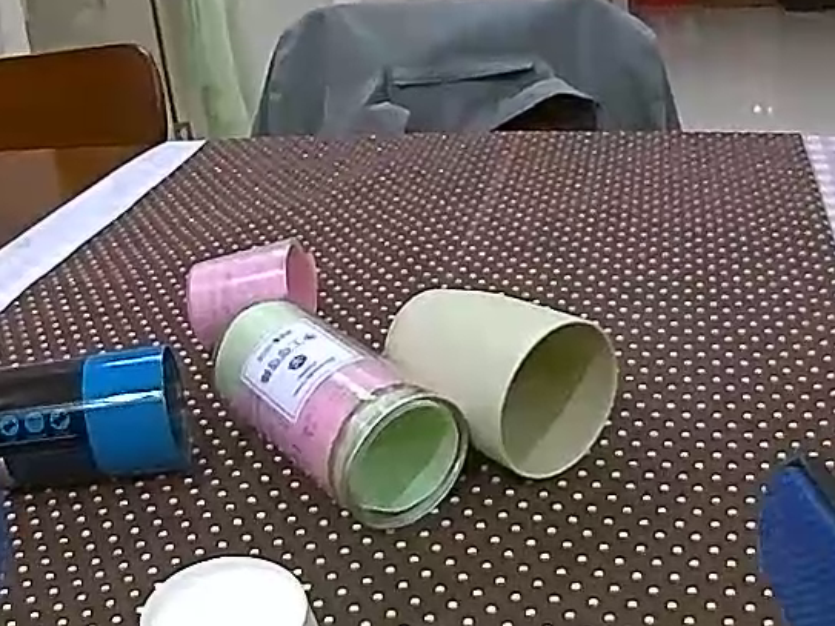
- For a 5.1 centimeters opening, is the pale green cup narrow enough? (Y/N)
- N.
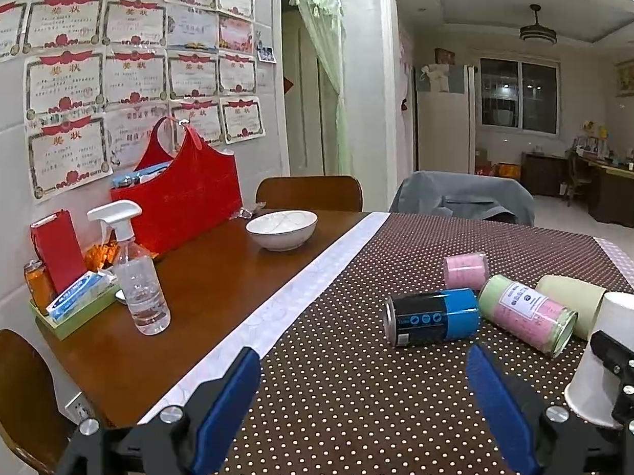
- For a 10 centimeters opening, is the blue-capped dark can narrow enough? (Y/N)
- Y.
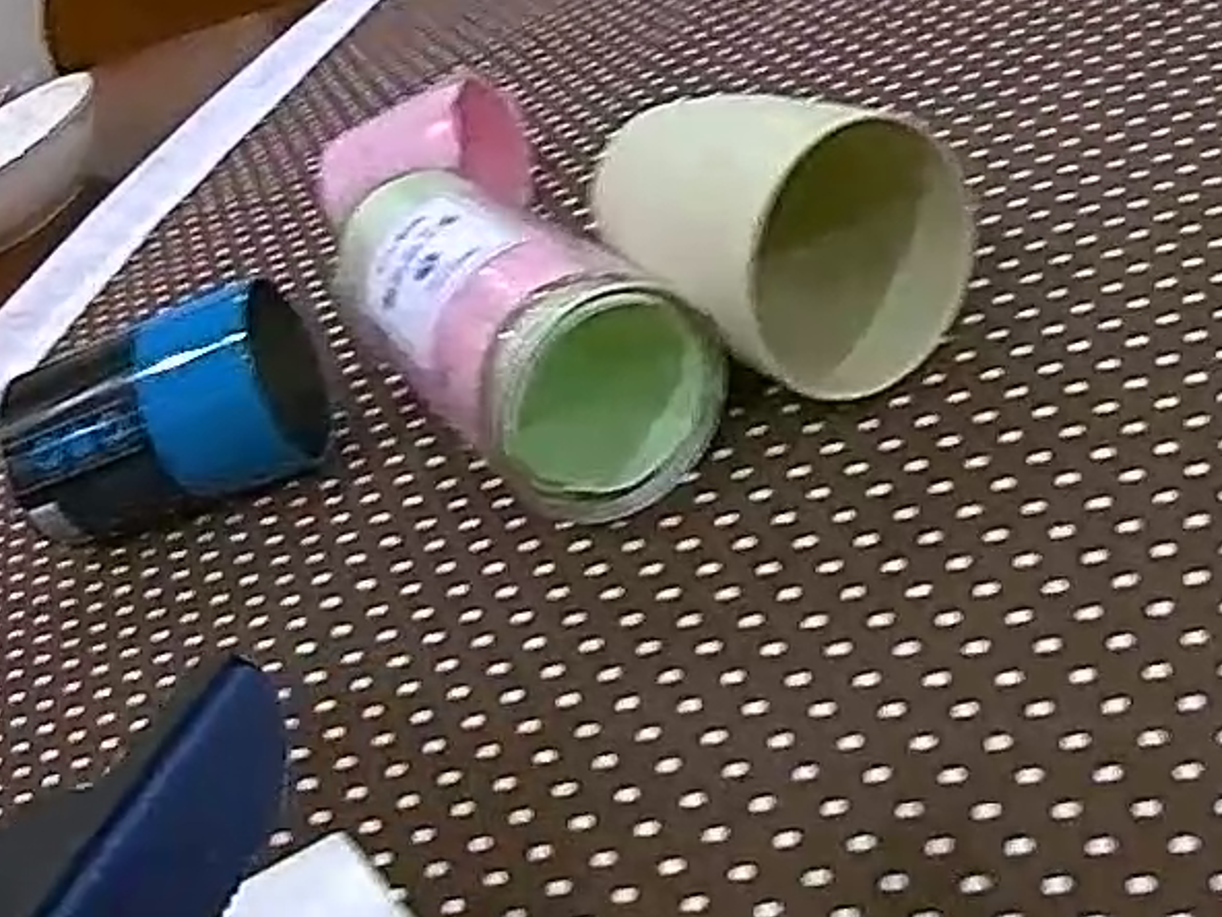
- For a 5 centimeters opening, is the white paper cup at (814,244) narrow enough? (Y/N)
- N.
